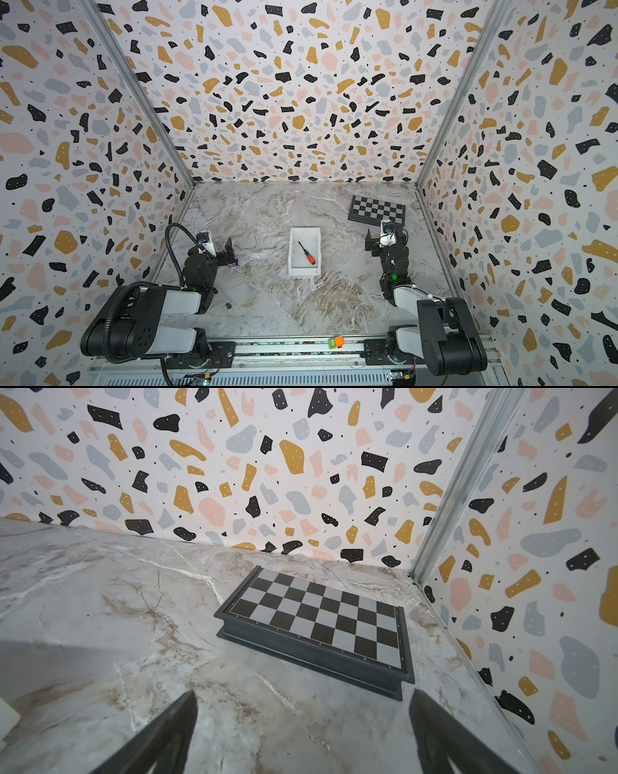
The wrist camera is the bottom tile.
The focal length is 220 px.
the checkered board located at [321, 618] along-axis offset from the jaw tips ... 7.1 inches
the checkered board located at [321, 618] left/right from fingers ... 0.8 inches to the right
